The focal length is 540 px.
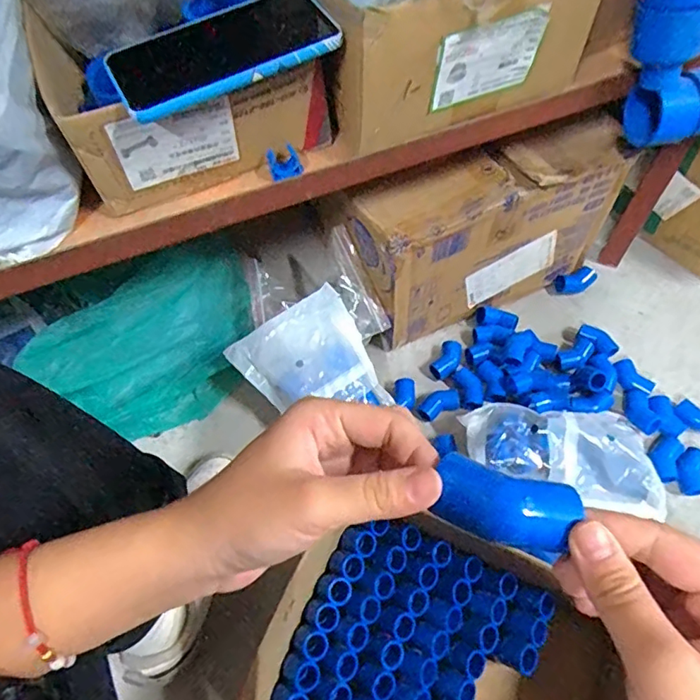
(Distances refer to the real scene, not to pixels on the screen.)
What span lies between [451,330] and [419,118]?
1.147ft

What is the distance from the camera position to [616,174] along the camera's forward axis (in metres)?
0.605

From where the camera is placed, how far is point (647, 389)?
0.660 metres

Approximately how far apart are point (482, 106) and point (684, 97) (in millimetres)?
182

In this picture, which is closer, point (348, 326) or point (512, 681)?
point (512, 681)

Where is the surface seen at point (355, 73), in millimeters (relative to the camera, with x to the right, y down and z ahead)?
(4, -202, 391)

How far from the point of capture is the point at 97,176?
16.17 inches

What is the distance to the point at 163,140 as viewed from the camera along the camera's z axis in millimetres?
396

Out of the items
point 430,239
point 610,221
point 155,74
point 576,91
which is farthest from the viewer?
point 610,221

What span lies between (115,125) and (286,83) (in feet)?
0.412

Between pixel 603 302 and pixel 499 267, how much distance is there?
0.179 metres

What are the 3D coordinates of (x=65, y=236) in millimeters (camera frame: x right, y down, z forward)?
(-232, -93, 439)

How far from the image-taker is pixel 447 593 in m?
0.540

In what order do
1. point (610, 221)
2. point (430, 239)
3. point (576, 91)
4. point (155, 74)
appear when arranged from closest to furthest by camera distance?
point (155, 74), point (576, 91), point (430, 239), point (610, 221)

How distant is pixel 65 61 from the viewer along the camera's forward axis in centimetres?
44.0

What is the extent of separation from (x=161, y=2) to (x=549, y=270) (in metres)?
0.548

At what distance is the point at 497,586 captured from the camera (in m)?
0.536

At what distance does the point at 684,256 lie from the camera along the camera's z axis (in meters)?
0.744

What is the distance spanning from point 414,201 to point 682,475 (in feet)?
1.412

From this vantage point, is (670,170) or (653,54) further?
(670,170)

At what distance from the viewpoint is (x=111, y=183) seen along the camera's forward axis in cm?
42.1

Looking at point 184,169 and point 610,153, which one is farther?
point 610,153

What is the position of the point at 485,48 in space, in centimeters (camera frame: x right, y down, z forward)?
(10.3, -23.0, 40.8)
